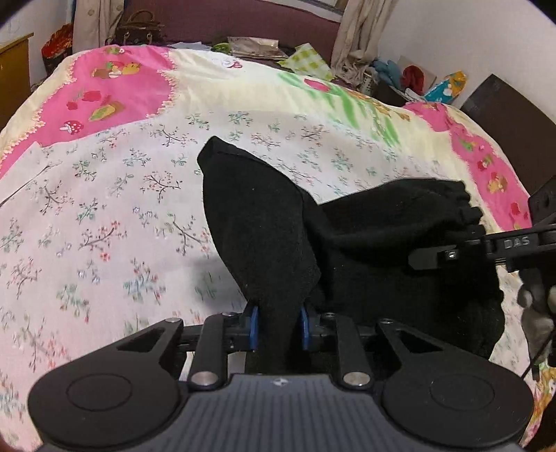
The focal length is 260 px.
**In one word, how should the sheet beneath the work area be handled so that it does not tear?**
Gently

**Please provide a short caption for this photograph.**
Two black grippers work with a dark piece of fabric on a floral bedsheet.

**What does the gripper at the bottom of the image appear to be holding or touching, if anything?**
A dark piece of fabric

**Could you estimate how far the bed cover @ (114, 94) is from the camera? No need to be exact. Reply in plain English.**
Its depth is about 41 cm.

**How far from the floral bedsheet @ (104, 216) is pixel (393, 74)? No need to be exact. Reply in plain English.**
roughly 196 cm

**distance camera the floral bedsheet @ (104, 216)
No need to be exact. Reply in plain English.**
I'd estimate 27 cm.

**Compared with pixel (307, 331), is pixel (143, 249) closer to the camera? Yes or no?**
No

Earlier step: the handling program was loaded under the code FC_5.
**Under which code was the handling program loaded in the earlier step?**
FC_5

